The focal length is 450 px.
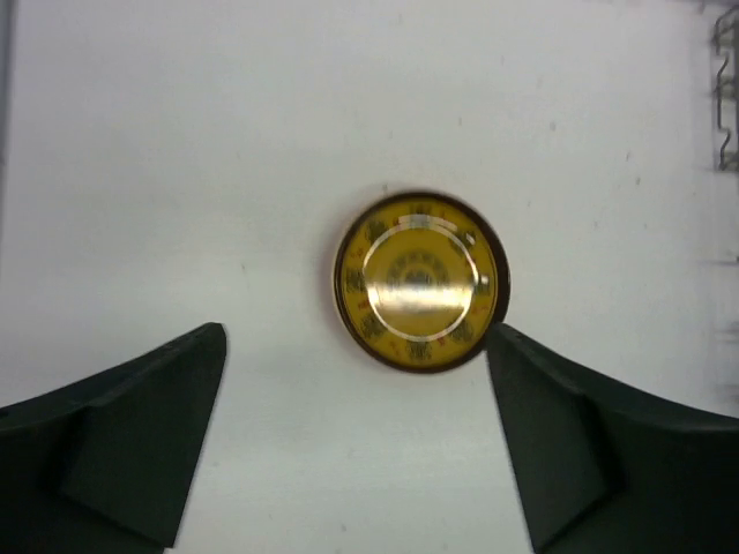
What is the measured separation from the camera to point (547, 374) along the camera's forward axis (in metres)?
0.099

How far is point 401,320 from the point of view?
370 mm

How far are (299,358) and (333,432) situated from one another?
0.068 m

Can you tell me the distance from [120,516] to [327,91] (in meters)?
0.366

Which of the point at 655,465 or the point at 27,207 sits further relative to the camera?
the point at 27,207

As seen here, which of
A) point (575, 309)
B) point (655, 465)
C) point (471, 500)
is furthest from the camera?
point (575, 309)

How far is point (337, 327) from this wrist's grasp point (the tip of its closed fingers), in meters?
0.231

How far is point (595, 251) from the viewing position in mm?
438

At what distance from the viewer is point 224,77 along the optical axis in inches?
14.53

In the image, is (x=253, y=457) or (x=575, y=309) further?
(x=575, y=309)

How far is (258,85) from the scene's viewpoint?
37.5cm

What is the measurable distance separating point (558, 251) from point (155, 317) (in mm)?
359

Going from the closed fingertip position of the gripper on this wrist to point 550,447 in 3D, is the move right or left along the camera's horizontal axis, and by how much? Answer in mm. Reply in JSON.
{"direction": "right", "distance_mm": 45}

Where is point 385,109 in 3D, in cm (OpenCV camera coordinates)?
(1.1, -15.4, 39.8)

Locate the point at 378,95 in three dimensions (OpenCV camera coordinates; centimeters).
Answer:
(0.5, -16.6, 39.7)

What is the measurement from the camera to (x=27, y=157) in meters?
0.335

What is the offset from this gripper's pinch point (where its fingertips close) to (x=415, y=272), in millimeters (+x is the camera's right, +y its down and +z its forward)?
(41, -25, 226)

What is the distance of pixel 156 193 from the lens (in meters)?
0.353

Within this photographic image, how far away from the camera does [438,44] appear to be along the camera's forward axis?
41.3 cm

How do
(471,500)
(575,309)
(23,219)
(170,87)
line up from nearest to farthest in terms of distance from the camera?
1. (23,219)
2. (170,87)
3. (471,500)
4. (575,309)

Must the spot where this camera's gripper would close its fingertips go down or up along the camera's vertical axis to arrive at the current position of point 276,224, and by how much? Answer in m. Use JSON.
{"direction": "up", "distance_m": 0.065}

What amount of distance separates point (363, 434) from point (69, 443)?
323 millimetres

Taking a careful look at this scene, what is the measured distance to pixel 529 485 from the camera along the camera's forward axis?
112mm

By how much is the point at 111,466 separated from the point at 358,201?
1.057 feet

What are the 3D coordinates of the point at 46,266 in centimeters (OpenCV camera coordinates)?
(-24.4, -1.3, 33.4)

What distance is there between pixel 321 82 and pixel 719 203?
17.00 inches

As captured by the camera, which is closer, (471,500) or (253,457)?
(253,457)
